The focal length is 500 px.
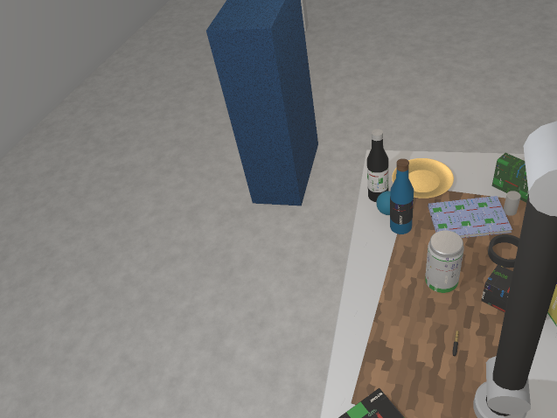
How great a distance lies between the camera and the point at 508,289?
3.617ft

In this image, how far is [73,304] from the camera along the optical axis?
2.167 metres

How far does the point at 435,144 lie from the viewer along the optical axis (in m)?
2.543

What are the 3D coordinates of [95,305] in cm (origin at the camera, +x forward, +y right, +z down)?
(214.5, -77.6, 41.1)

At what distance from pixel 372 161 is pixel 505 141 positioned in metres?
1.433

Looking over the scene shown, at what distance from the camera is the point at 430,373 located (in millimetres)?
1070

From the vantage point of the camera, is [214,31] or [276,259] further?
[276,259]

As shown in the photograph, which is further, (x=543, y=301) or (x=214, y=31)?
(x=214, y=31)

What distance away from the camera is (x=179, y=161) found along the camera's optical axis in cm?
277.6

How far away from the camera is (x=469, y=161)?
1529mm

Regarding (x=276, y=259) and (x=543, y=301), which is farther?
(x=276, y=259)

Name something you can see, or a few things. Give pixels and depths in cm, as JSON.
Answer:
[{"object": "bottle", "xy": [377, 167], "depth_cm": 137.2}, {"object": "cylinder", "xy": [511, 203], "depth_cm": 131.6}, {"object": "plate", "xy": [428, 177], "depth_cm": 149.6}]

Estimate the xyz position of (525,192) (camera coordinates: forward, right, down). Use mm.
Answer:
(1357, 679, -45)

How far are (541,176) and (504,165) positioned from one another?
35.73 inches

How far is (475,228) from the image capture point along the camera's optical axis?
51.98 inches

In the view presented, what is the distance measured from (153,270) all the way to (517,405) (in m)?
1.674

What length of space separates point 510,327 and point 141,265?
1.798 meters

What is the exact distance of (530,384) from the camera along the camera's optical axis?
3.350ft
